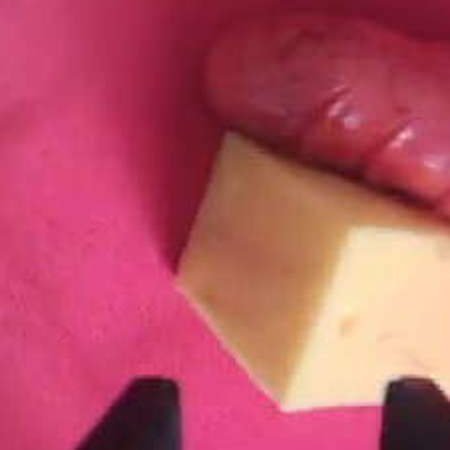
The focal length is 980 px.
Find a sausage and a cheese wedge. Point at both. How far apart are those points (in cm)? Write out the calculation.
Sausage: pixel (371, 104), depth ~ 16.7 cm
Cheese wedge: pixel (335, 285), depth ~ 15.6 cm
Offset in the image plane ~ 3.0 cm
Depth offset = 16.7 - 15.6 = 1.1 cm
Total distance = sqrt(offset in the image plane**2 + depth offset**2) = sqrt(3.0**2 + 1.1**2) = 3.2 cm
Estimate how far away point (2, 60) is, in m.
0.18
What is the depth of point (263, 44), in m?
0.17
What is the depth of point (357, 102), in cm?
16.7
